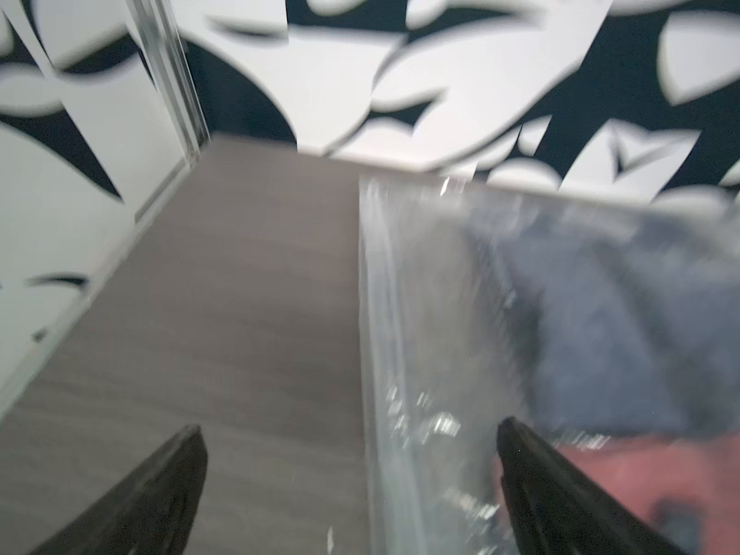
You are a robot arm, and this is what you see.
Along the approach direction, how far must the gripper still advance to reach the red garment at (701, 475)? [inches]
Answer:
2.4
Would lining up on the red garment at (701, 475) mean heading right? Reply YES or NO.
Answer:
YES
